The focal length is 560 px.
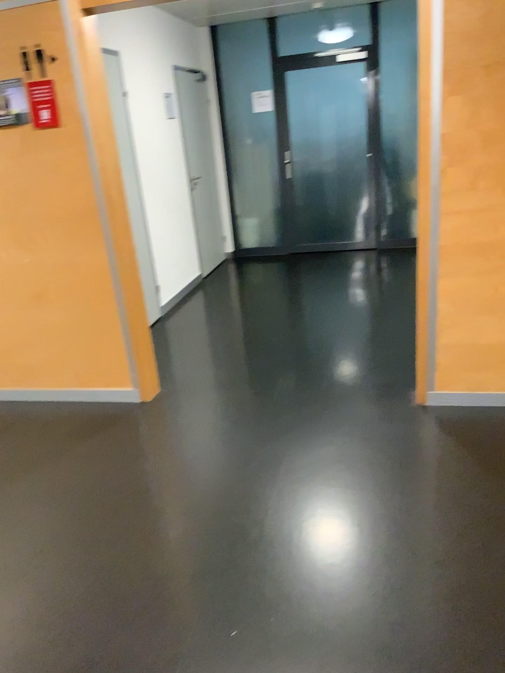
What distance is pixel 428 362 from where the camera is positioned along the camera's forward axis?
2787 millimetres

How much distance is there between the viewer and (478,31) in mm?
2283

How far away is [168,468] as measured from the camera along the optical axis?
254cm

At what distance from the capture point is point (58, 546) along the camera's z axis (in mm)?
2100

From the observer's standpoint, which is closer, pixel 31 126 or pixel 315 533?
pixel 315 533

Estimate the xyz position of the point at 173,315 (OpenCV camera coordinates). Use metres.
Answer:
(-0.64, -0.11, 4.59)

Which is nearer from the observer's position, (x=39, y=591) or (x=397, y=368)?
(x=39, y=591)

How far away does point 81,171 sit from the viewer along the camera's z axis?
9.39 ft

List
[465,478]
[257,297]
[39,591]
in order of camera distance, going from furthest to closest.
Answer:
[257,297] > [465,478] > [39,591]

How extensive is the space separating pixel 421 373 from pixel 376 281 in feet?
7.50

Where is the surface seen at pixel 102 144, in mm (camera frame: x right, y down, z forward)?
(-743, -922, 2797)

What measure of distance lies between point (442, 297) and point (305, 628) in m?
1.62

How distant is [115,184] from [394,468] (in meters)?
1.92

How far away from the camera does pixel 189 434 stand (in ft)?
9.25

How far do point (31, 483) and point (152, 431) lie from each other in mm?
631

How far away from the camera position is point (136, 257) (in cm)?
302

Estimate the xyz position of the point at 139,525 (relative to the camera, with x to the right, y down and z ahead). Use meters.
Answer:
(-0.43, 0.76, 2.17)

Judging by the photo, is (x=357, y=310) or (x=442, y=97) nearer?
(x=442, y=97)

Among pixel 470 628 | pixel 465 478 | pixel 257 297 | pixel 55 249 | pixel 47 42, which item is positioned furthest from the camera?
pixel 257 297

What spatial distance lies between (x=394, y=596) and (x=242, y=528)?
0.61m

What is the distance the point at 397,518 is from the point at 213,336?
90.0 inches

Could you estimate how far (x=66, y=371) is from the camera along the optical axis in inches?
131

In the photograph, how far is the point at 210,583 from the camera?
185 cm
